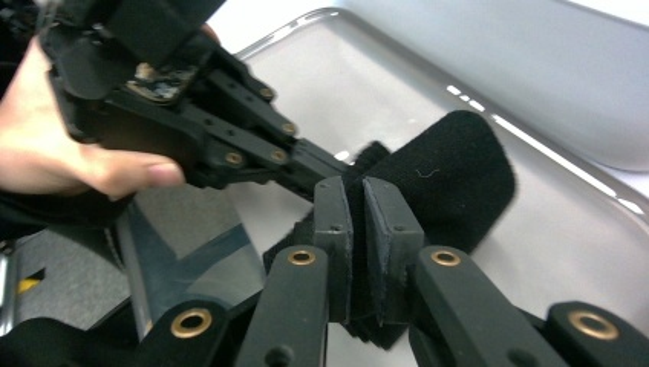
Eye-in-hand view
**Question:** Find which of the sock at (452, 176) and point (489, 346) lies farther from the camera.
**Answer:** The sock at (452, 176)

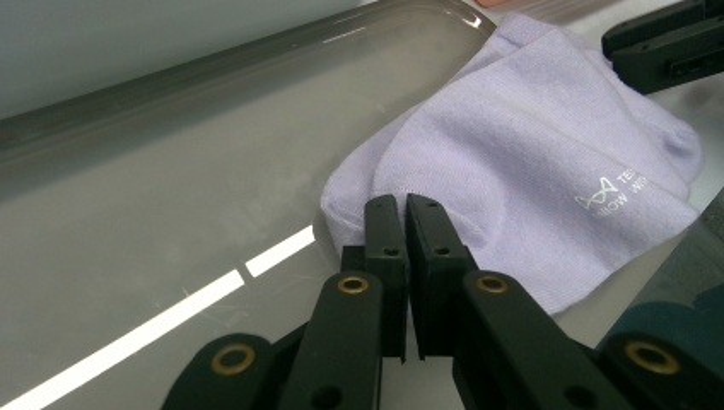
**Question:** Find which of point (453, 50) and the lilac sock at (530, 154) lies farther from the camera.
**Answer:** Point (453, 50)

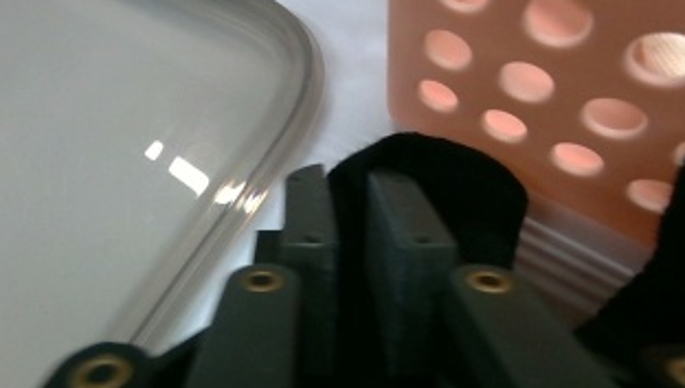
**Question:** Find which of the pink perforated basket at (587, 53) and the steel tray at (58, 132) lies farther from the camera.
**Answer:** The steel tray

